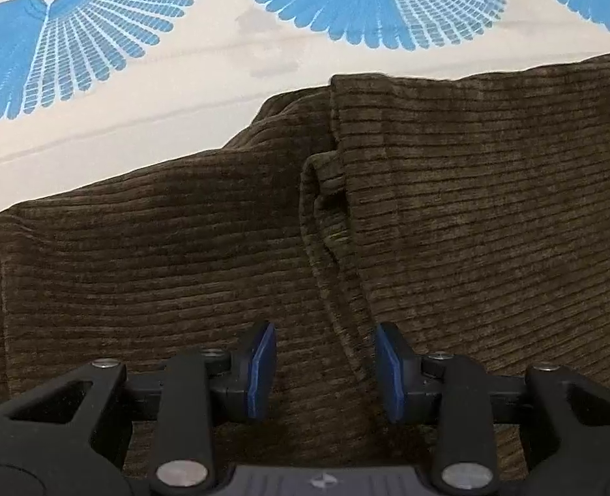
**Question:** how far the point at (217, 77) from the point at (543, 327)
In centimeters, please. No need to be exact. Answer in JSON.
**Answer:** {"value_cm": 26}

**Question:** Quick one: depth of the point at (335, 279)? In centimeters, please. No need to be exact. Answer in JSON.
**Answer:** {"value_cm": 24}

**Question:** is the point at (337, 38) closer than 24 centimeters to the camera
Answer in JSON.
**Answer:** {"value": false}

